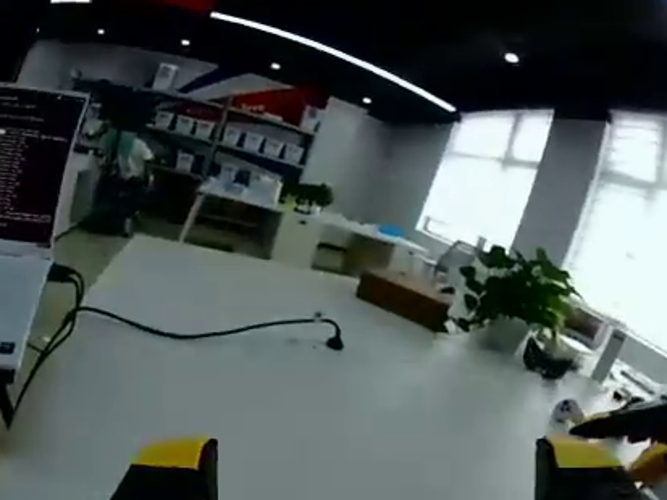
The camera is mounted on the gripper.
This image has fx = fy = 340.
(1) In this image, which is closer: the spot at pixel column 507, row 442 or the spot at pixel column 609, row 271?
Solution: The spot at pixel column 507, row 442.
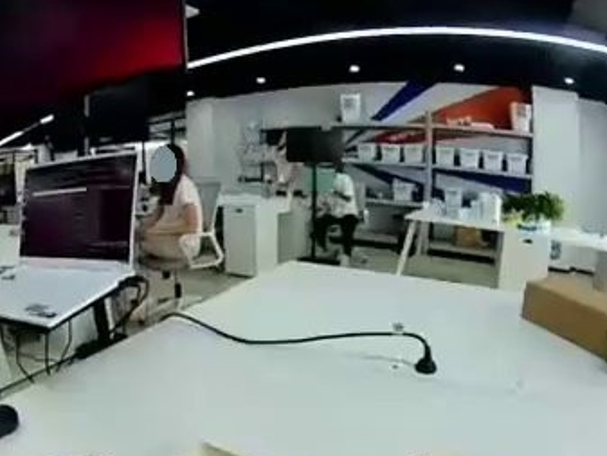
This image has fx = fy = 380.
(2) In this image, which is closer: the spot at pixel column 337, row 31 or the spot at pixel column 389, row 312?
Solution: The spot at pixel column 389, row 312.
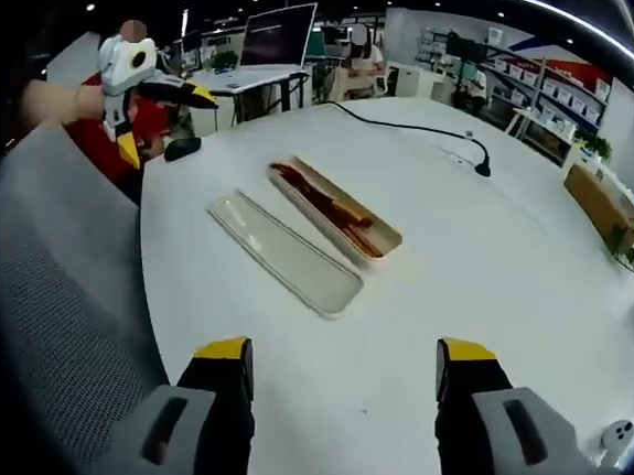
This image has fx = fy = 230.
(3) In this image, which is closer: the spot at pixel column 230, row 123 or the spot at pixel column 448, row 369?
Solution: The spot at pixel column 448, row 369.
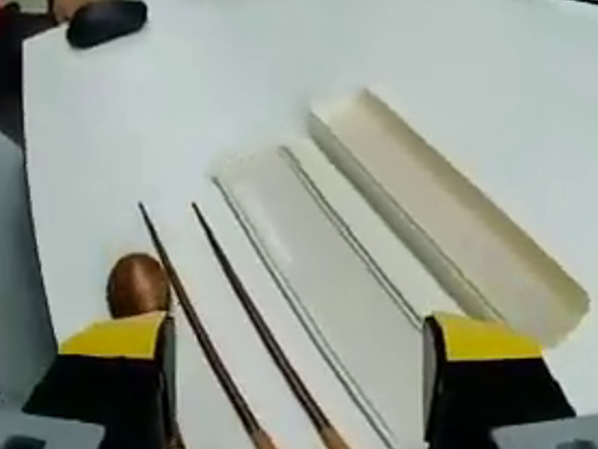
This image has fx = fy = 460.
(4) In this image, which is closer: the spot at pixel column 372, row 368 or the spot at pixel column 318, row 191?
Solution: The spot at pixel column 372, row 368.
